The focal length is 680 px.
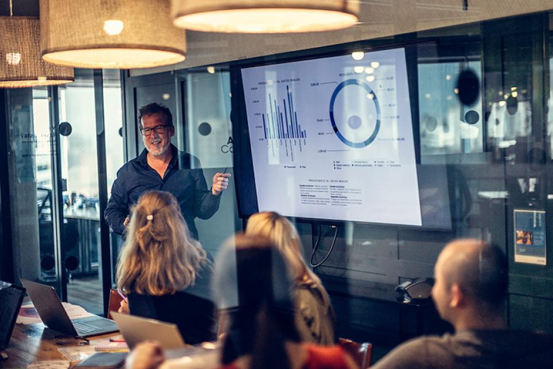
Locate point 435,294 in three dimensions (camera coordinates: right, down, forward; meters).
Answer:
(0.65, 0.45, 2.81)

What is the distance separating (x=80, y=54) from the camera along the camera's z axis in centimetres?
243

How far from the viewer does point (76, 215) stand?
6.24 metres

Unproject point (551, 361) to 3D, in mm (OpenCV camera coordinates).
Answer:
(1220, 783, 3025)

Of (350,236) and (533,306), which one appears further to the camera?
(350,236)

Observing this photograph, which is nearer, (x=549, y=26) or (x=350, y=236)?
(x=549, y=26)

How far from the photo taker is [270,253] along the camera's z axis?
7.68ft

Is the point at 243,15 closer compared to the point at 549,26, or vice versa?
the point at 243,15

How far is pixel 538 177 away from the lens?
3.36 meters

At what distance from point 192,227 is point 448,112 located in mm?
2010

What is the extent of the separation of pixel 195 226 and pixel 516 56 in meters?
2.56

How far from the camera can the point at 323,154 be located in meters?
4.33

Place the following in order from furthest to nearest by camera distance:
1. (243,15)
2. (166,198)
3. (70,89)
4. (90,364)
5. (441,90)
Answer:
1. (70,89)
2. (441,90)
3. (166,198)
4. (90,364)
5. (243,15)

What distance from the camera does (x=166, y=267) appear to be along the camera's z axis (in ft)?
9.41

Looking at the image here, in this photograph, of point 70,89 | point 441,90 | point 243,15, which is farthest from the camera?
point 70,89

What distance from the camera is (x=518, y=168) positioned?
3426 millimetres

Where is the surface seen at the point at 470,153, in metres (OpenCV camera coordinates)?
(1.03, -0.16, 3.62)

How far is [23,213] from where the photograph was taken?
6316mm

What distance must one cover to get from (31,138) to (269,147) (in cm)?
269

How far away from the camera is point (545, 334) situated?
331 centimetres

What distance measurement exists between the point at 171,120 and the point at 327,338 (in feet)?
10.8

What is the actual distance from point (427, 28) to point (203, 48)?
194 cm

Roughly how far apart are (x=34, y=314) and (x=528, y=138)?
101 inches
